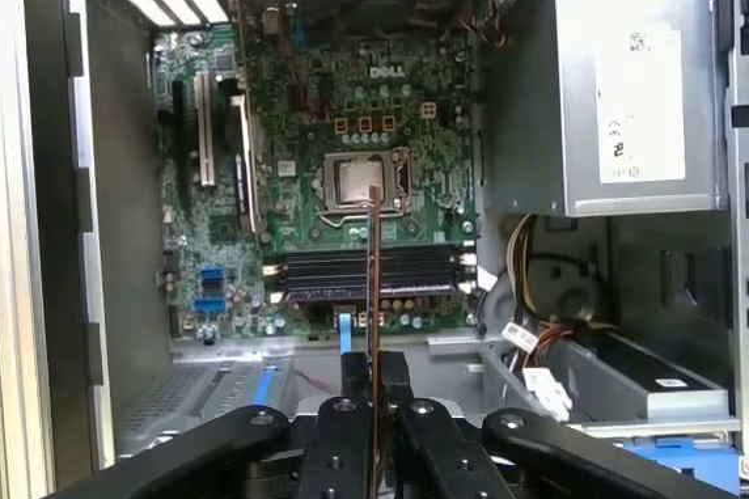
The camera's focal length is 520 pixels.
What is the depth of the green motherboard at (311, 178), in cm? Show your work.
Physical size ≈ 24.1 cm
Edge pixels: (163, 185), (472, 171)
Apparent size = √((472 − 163)² + (185 − 171)²) = 309 px
Distance from the camera = focal length × physical size ÷ apparent size = 520 × 24.1 ÷ 309 = 40.6 cm
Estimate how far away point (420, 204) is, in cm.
40.3
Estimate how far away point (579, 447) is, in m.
0.102
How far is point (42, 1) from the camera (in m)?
0.247
